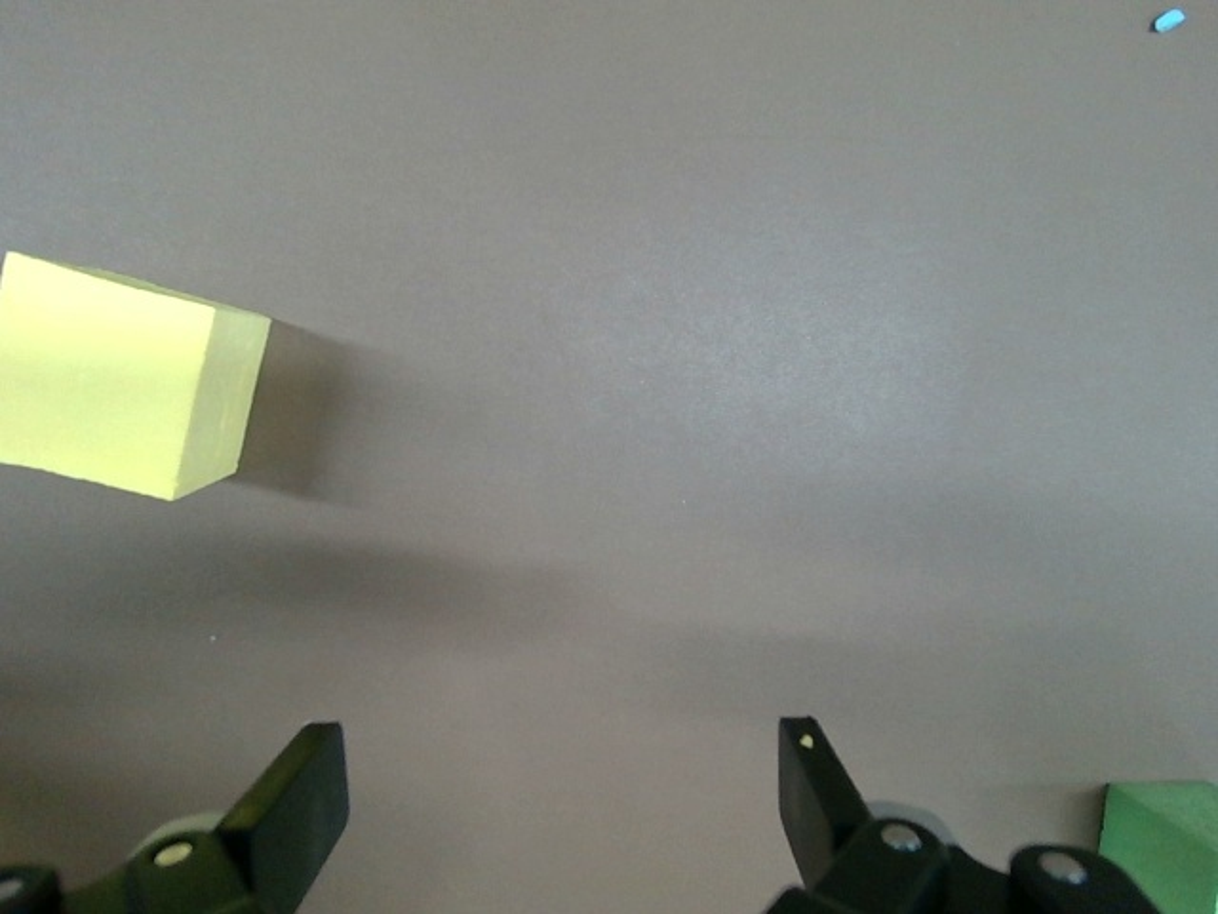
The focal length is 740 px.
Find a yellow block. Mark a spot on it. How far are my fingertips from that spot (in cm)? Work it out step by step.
Where the fingertips would meet: pixel (565, 728), depth ~ 16.4 cm
Yellow block: pixel (128, 376), depth ~ 22.8 cm
Ahead = object depth - fingertip depth = 22.8 - 16.4 = 6.4 cm
Right of the fingertips ~ -14.1 cm
Down from the fingertips ~ -8.6 cm
Straight-line distance = sqrt(ahead**2 + right**2 + down**2) = sqrt(6.4**2 + (-14.1)**2 + (-8.6)**2) = 17.7 cm
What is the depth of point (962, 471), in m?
0.338
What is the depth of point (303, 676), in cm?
30.3
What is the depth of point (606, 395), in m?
0.308
